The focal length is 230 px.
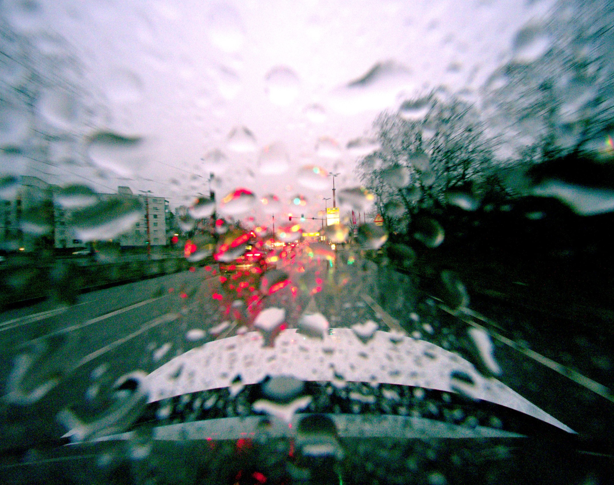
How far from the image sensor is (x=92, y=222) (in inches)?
2900

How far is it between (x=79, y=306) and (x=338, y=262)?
3381cm

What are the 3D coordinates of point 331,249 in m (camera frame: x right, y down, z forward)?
(3.13, 1.30, 36.31)

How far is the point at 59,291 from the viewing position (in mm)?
6987

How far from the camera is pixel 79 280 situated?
906 cm

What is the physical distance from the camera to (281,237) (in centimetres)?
7850

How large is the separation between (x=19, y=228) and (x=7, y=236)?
3090 millimetres

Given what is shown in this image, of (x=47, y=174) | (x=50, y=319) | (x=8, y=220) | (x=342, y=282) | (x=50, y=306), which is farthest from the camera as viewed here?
(x=8, y=220)

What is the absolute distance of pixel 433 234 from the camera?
21.4 m

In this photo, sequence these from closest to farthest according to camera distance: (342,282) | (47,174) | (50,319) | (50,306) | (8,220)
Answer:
(50,319)
(50,306)
(47,174)
(342,282)
(8,220)

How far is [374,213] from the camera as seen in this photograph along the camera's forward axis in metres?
19.6

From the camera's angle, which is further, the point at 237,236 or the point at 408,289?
the point at 237,236

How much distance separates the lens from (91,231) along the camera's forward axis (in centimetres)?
7346

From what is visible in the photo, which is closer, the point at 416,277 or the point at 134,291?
the point at 134,291

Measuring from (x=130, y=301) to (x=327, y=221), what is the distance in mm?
33126

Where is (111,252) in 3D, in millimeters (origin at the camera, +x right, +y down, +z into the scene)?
(-57250, 3150, 65986)

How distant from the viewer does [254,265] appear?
28.9 ft

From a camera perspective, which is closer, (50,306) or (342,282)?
(50,306)

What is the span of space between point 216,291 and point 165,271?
17.0ft

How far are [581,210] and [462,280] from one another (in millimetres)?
10599

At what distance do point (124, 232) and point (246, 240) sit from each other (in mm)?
87660

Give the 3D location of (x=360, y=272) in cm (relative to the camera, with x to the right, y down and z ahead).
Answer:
(795, 507, 3743)

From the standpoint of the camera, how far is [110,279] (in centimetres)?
890
